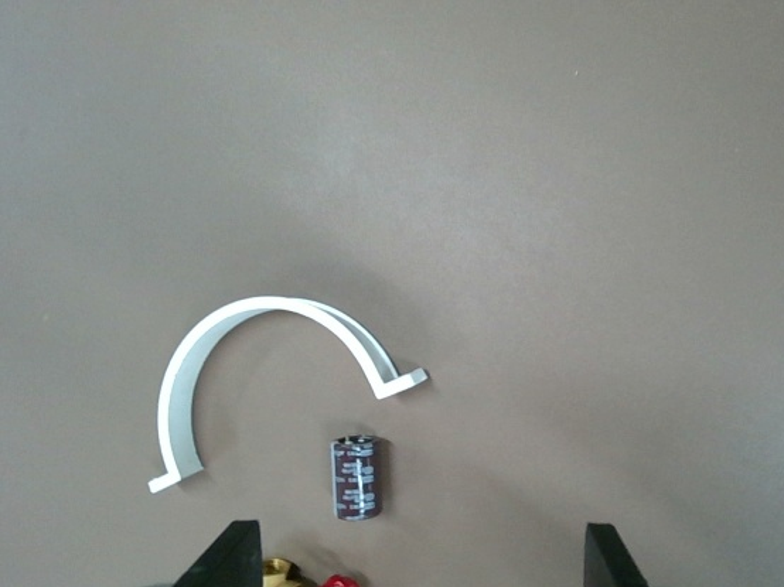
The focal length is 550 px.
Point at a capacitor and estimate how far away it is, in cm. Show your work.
Location: (354, 453)
Opposite edges: (333, 478), (379, 477)
Size in the image = √((379 - 333)² + (478 - 477)²) = 46 px
Physical size ≈ 2.7 cm
Depth = focal length · physical size / size in the image = 550 · 2.7 / 46 = 32.3 cm
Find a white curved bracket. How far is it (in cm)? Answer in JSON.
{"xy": [180, 378], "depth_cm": 35.7}
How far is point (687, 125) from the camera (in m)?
0.30
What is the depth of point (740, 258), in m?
0.30
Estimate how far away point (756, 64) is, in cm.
29.7
